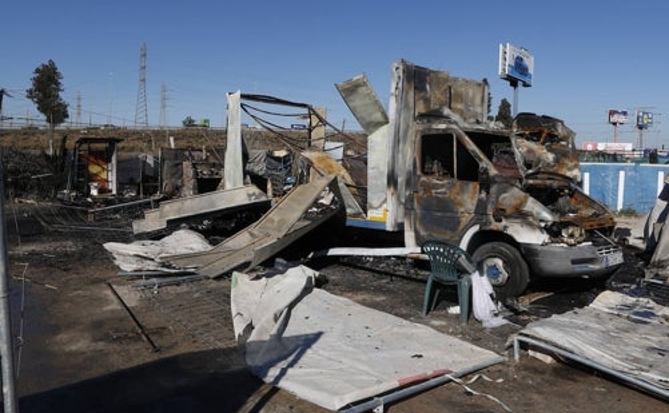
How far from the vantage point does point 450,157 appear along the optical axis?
8.26 meters

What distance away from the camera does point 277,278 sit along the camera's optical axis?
24.4 feet

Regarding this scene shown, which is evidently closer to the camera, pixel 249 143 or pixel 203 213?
pixel 203 213

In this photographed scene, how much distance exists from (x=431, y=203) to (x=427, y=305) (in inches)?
74.0

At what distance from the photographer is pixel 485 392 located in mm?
4668

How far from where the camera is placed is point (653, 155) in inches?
816

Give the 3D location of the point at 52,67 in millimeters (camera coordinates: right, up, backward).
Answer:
(-18474, 9109, -36101)

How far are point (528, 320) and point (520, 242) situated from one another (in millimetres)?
1064

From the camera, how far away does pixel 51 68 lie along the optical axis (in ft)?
118

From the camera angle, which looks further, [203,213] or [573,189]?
[203,213]

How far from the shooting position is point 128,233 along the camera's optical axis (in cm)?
1311

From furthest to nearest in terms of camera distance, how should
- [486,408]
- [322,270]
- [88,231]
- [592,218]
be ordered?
[88,231], [322,270], [592,218], [486,408]

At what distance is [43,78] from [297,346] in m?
37.0

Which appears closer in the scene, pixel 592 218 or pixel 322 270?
pixel 592 218

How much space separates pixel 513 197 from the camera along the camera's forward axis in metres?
7.37

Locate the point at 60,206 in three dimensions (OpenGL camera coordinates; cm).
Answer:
(-839, 0, -1702)

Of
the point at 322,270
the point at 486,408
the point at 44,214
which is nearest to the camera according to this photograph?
the point at 486,408

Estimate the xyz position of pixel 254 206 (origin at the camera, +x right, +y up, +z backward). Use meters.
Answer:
(-1.56, 0.00, -10.85)

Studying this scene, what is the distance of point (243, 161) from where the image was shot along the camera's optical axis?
1170 centimetres

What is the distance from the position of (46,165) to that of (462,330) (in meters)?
18.4

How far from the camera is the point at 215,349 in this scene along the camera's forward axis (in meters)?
5.59

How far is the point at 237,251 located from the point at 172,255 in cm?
94

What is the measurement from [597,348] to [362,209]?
5.37 metres
